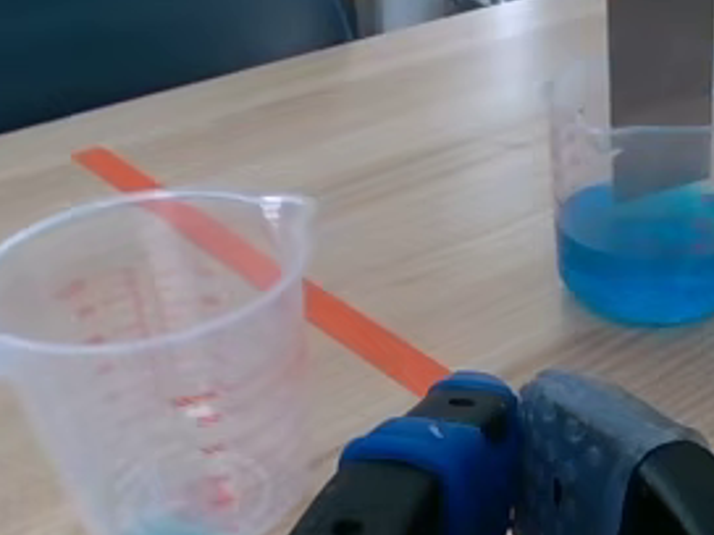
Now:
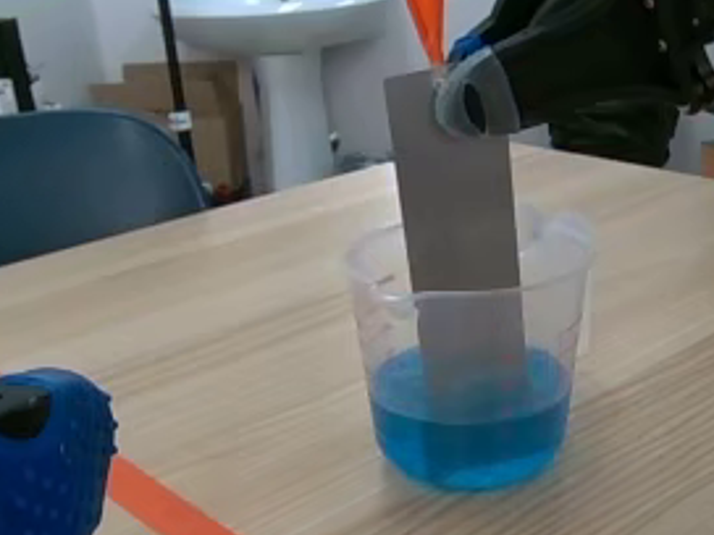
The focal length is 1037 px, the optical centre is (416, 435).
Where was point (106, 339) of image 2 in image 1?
[275, 167]
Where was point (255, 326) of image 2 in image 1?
[420, 159]
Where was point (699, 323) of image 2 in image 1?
out of view
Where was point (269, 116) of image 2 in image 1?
out of view
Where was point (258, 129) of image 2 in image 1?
out of view
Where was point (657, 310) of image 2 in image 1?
out of view
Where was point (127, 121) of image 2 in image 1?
out of view
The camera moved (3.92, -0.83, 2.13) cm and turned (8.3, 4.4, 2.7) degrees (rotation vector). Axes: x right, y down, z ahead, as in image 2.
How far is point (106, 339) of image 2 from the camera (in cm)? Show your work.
In image 1: (275, 167)
Lens distortion: small
With the camera's turn undone = (275, 167) rotated by (-8.3, -4.4, -2.7) degrees = (189, 329)
Disparity in x = 189 - 106 = 83 px
Pixels from centre = 189 - 416 = -227 px
Depth = (focal length * move right - pixels from centre * move ahead) / disparity = (1037 * 3.92 - (-227) * 2.13) / 83 = (4065.04 - (-483.51)) / 83 = 4548.55 / 83 = 54.8 cm
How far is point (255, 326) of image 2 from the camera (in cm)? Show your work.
In image 1: (420, 159)
Lens distortion: small
With the camera's turn undone = (420, 159) rotated by (-8.3, -4.4, -2.7) degrees = (332, 316)
Disparity in x = 332 - 255 = 77 px
Pixels from centre = 332 - 416 = -84 px
Depth = (focal length * move right - pixels from centre * move ahead) / disparity = (1037 * 3.92 - (-84) * 2.13) / 77 = (4065.04 - (-178.92)) / 77 = 4243.96 / 77 = 55.1 cm
